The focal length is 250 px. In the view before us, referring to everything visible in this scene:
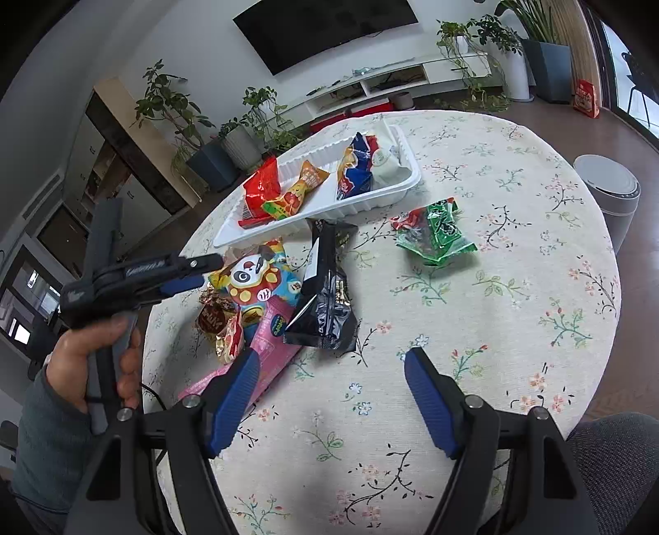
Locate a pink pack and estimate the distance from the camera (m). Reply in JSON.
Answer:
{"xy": [267, 345], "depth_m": 0.153}

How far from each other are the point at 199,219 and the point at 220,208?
1.953 meters

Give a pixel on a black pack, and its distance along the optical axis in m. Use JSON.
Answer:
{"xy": [325, 296], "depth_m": 0.159}

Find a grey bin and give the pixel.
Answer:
(609,193)

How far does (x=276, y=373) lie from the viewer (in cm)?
16.3

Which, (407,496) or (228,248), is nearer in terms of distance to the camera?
(407,496)

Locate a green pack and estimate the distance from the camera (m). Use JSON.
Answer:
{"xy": [436, 234], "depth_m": 0.164}

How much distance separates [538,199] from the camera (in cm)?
15.0

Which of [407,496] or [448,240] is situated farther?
[448,240]

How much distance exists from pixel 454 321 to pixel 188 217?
9.367ft

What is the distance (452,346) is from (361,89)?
2.122 m

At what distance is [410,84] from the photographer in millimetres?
1317

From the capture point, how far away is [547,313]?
0.351ft

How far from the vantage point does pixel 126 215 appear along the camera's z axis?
105.00 inches

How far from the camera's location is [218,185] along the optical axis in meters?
2.157

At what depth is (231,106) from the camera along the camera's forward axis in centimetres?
170.6

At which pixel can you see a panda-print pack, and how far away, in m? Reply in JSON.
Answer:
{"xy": [255, 280], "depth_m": 0.183}

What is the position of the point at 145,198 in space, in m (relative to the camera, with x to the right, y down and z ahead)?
(-2.339, -1.112, 2.423)

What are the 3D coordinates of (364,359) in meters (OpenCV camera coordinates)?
(0.021, 0.046, 0.151)

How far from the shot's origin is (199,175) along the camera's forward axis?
2.061 metres

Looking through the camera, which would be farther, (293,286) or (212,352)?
(212,352)

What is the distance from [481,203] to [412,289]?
0.102 metres
